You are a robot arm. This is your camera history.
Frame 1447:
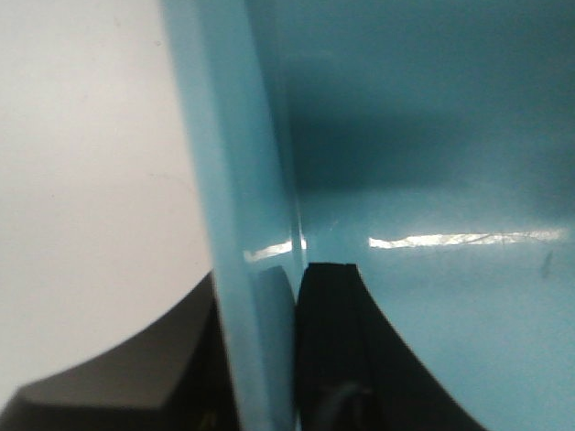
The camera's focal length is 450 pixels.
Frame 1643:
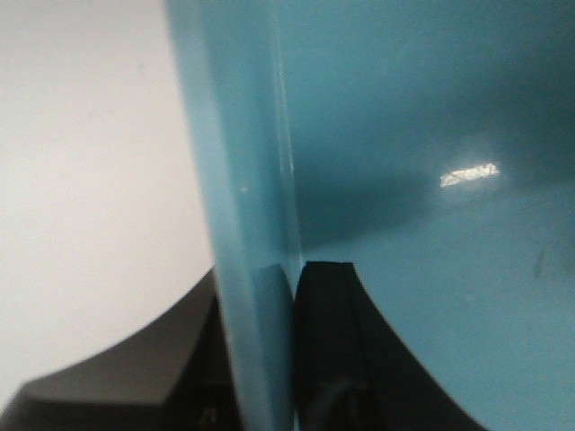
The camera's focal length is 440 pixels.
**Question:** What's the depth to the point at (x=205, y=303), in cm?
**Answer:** 8.7

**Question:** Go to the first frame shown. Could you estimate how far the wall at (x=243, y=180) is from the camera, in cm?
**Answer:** 13.0

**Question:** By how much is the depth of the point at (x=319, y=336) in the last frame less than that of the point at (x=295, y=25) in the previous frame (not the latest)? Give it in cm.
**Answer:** 7.0

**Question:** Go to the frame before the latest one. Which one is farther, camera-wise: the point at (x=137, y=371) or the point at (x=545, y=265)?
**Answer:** point at (x=545, y=265)

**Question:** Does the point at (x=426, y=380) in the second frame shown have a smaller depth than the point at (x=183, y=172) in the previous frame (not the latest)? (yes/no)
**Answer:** yes

